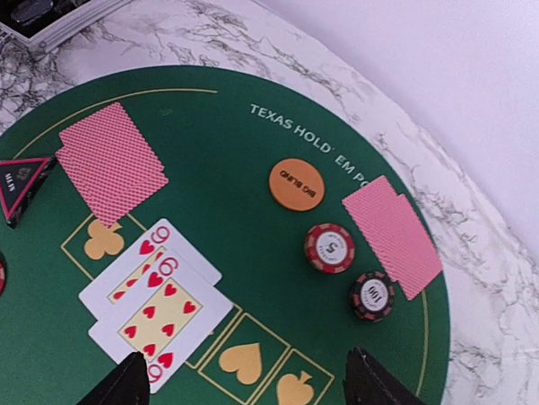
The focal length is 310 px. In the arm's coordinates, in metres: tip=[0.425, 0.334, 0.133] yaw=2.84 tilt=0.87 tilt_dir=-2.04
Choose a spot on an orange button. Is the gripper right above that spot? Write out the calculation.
Orange button: pixel (296, 184)
Where the gripper would land: (214, 353)
Offset right in the picture ~ 0.067 m
Offset up in the picture ~ 0.134 m
Picture right, in the arm's axes = (cos(yaw), sin(yaw)) = (cos(2.84), sin(2.84)) = (-0.955, 0.297)
Picture up, in the arm's axes = (-sin(yaw), cos(yaw)) = (-0.297, -0.955)
Move = offset right * picture right + offset up * picture up = 0.067 * (-0.955, 0.297) + 0.134 * (-0.297, -0.955) = (-0.104, -0.108) m
Target = tip + move = (0.425, 0.334) + (-0.104, -0.108) = (0.321, 0.226) m
Length of the move = sqrt((-0.104)**2 + (-0.108)**2) = 0.150 m
Lined up (within 0.02 m)? 0.150 >= 0.02, so no
